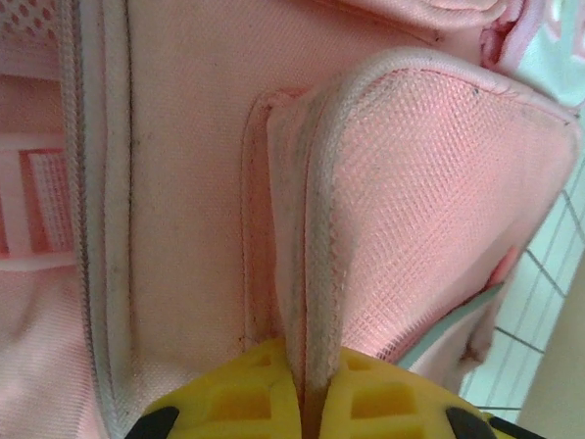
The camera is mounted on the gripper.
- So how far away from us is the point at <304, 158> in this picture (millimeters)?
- The depth is 78 mm.
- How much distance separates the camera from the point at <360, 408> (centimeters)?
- I'd estimate 7 cm.
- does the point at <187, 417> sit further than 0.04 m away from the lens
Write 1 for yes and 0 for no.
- 1
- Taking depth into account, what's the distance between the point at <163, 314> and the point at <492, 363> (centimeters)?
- About 49 cm, straight-line.
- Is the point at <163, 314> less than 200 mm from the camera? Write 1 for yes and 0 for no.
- 1
